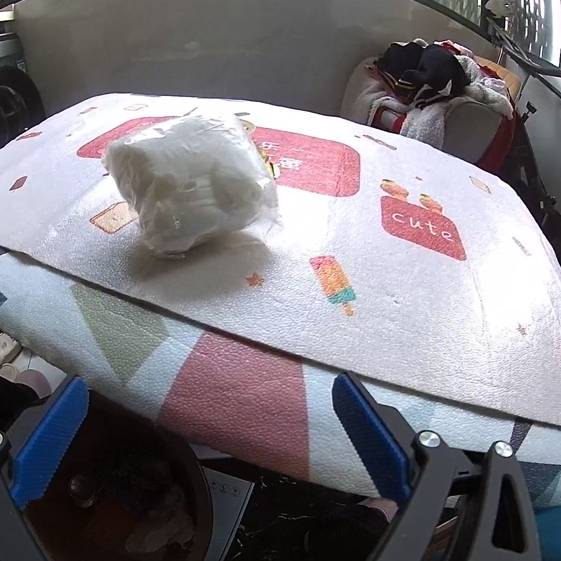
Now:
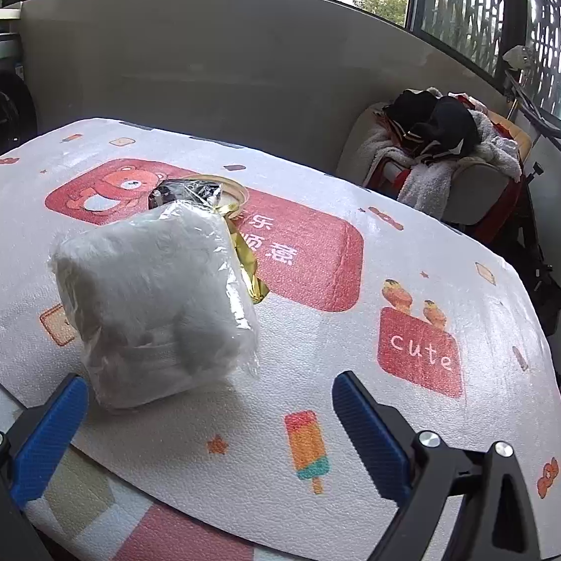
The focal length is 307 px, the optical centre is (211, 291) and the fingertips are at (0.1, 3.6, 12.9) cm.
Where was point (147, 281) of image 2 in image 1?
[187, 149]
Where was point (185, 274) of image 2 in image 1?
[216, 143]
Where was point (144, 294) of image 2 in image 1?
[186, 157]
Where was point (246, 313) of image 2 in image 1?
[267, 175]
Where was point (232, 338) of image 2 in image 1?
[257, 183]
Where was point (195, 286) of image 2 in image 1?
[225, 149]
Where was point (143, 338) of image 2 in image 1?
[188, 185]
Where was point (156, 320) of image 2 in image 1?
[197, 172]
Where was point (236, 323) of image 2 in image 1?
[259, 175]
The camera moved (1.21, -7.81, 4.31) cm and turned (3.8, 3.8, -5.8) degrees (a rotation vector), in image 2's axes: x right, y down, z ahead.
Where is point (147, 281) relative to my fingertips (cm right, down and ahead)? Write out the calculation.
Same point in image 1: (187, 149)
Lens distortion: too large to triangulate
Estimated depth ≈ 14.8 cm
Right of the camera = (x − centre x) × depth ÷ focal length = (147 − 211) × 14.8 ÷ 307 = -3.1 cm
Down from the camera = (y − centre y) × depth ÷ focal length = (281 − 291) × 14.8 ÷ 307 = -0.5 cm
Offset = (right, down, depth) − fingertips = (-3.1, -0.5, 14.8) − (0.1, 3.6, 12.9) = (-3.2, -4.1, 1.9) cm
Between the fingers? no
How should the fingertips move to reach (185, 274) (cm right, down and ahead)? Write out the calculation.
Same point in image 1: (216, 143)
Lens distortion: too large to triangulate
Estimated depth ≈ 15.1 cm
Right of the camera = (x − centre x) × depth ÷ focal length = (185 − 211) × 15.1 ÷ 307 = -1.3 cm
Down from the camera = (y − centre y) × depth ÷ focal length = (274 − 291) × 15.1 ÷ 307 = -0.8 cm
Offset = (right, down, depth) − fingertips = (-1.3, -0.8, 15.1) − (0.1, 3.6, 12.9) = (-1.4, -4.4, 2.2) cm
Between the fingers? no
